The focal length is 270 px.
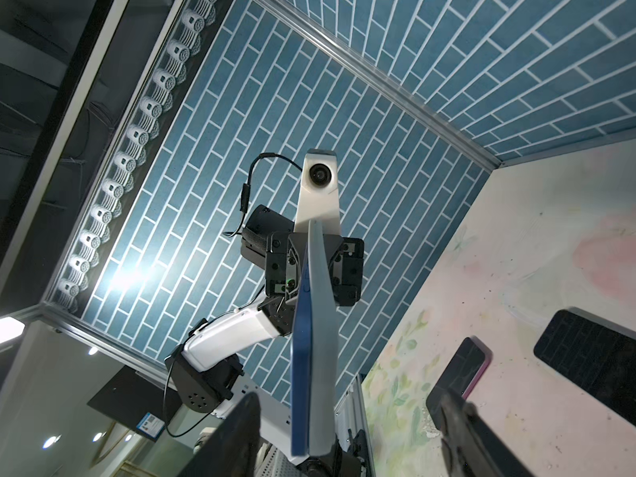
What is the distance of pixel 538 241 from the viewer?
0.431m

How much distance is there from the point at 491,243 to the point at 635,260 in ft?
0.891

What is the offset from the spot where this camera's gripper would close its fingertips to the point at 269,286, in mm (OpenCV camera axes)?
(-54, -10, 172)

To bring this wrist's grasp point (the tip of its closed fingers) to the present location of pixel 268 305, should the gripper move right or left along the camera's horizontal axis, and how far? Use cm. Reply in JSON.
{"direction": "left", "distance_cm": 7.2}

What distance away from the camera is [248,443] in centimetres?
8.0

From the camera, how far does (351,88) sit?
75.8 centimetres

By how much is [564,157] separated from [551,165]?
2.6cm

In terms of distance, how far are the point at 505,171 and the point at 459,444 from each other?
2.474ft

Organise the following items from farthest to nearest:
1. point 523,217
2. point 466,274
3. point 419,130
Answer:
point 419,130 → point 466,274 → point 523,217

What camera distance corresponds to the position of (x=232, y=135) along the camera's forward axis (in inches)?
30.98

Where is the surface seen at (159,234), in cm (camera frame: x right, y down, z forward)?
(-44.8, -0.8, 82.6)

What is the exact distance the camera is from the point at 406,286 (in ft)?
2.664

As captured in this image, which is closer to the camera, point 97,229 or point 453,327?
point 453,327

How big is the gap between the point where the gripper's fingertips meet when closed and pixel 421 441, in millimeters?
490

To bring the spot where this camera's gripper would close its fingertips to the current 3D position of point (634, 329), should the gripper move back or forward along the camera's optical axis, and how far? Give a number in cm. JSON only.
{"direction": "forward", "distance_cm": 15.6}

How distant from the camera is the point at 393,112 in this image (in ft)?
2.489

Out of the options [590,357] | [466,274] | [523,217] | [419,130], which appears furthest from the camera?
[419,130]

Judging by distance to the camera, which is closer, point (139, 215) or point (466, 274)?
point (466, 274)

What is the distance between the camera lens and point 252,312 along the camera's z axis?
1.228ft

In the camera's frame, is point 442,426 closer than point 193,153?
Yes

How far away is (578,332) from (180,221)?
894 mm

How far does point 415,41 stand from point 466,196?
0.424 m

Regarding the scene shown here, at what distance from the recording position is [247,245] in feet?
1.129

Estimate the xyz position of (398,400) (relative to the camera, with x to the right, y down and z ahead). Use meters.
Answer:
(0.183, 0.341, 0.576)

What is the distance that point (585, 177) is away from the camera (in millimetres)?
407

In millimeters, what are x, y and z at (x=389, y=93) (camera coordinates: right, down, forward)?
(202, -372, 740)

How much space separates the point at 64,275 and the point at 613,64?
1.287 m
